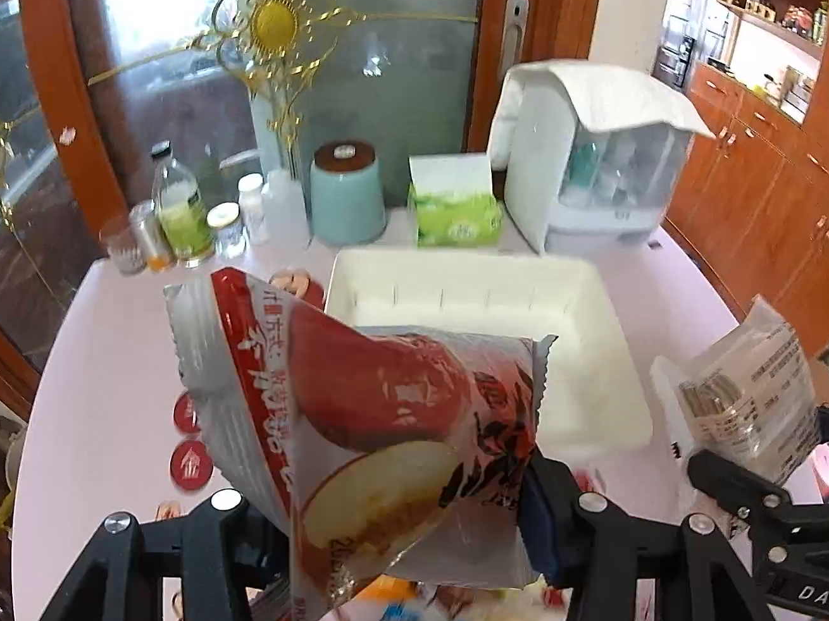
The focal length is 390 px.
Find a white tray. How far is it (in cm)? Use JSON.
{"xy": [595, 411], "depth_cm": 39.3}
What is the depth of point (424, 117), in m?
0.544
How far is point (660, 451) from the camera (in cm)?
36.4
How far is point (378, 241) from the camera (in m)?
0.566
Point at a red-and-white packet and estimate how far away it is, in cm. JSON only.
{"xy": [383, 446], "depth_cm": 7.3}
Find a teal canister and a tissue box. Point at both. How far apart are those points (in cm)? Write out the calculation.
Teal canister: at (349, 212), depth ≈ 51.2 cm
Tissue box: at (457, 212), depth ≈ 52.5 cm
Difference in the image plane ≈ 15.0 cm
Depth difference = 52.5 - 51.2 = 1.3 cm
Total distance = √(difference in the image plane² + depth difference²) = √(15.0² + 1.3²) = 15.1 cm
